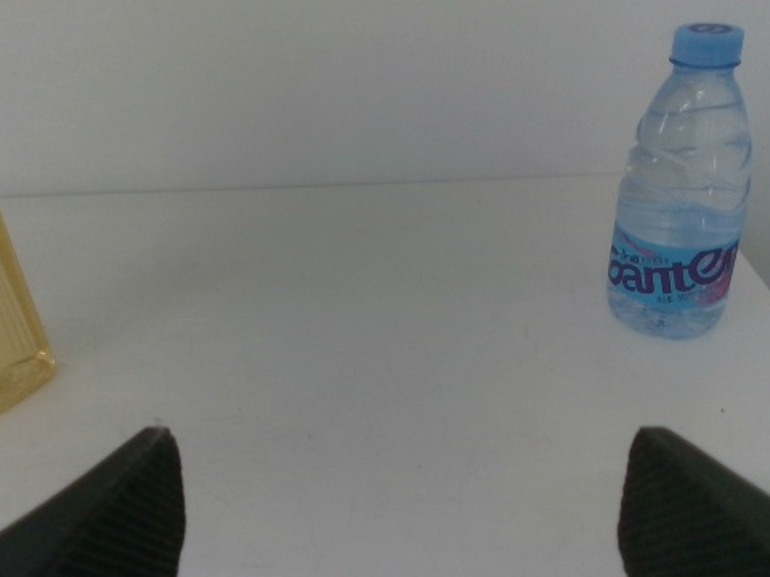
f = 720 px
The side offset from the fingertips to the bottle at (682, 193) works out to 6.0 inches right.
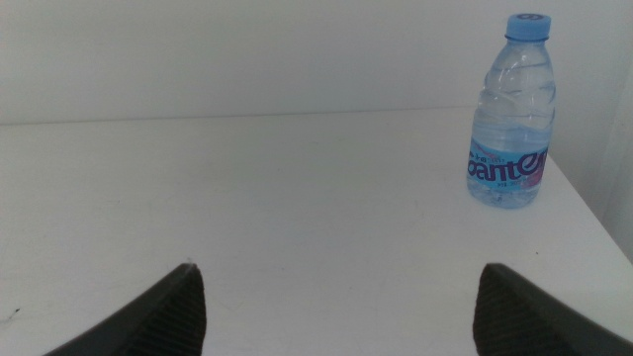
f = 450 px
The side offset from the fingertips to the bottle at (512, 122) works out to 6.1 inches right.
